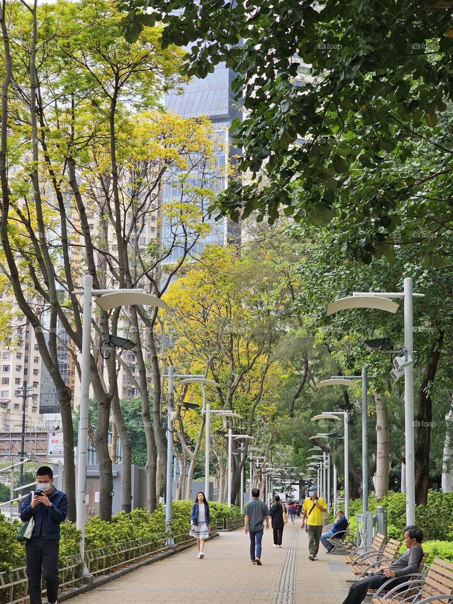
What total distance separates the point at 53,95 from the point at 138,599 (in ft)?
35.2

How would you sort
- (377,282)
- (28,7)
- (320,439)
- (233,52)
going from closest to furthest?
1. (233,52)
2. (28,7)
3. (377,282)
4. (320,439)

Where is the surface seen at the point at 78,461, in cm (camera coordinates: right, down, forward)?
(-251, 270, 1380)

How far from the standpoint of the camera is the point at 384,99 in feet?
27.7

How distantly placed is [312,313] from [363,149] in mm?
13533

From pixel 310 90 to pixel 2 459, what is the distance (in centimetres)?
7025

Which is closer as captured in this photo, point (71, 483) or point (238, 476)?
point (71, 483)

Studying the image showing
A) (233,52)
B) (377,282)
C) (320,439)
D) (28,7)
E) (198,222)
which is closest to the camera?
(233,52)

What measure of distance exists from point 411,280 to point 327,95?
6.51 meters

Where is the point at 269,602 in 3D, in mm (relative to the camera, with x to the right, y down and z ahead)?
(605, 4206, 11430)

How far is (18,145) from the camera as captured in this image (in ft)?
55.2

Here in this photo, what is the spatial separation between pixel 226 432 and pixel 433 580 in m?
29.6

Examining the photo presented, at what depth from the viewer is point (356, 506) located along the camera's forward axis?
3116 cm

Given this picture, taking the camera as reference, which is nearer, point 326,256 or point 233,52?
point 233,52

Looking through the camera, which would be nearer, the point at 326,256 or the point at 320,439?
the point at 326,256

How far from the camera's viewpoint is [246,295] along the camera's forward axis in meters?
35.3

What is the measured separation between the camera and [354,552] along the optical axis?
1538 cm

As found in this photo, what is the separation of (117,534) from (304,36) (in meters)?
10.8

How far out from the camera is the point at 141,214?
72.0 ft

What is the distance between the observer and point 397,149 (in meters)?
10.9

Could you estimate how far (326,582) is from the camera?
47.9ft

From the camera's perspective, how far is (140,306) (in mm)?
24688

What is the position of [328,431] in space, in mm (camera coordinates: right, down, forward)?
(5105, 6473, 40781)
